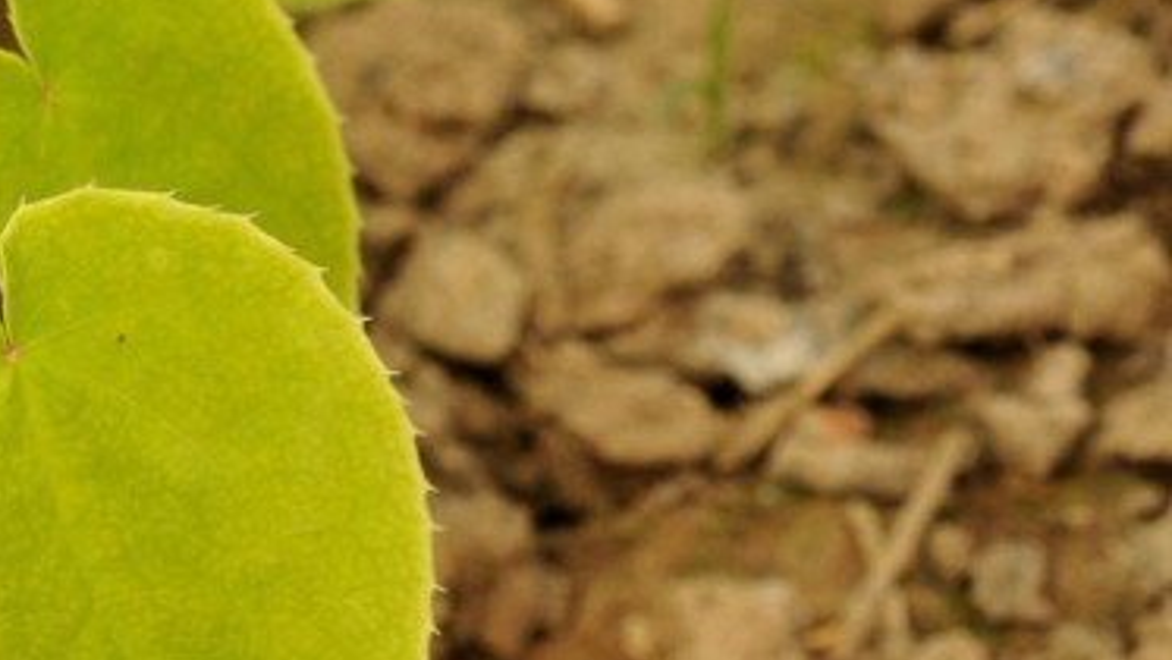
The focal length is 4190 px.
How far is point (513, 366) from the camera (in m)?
0.435
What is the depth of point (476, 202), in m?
0.453
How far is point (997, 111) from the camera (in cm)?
44.1
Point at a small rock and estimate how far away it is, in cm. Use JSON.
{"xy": [1013, 114], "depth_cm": 44.0}
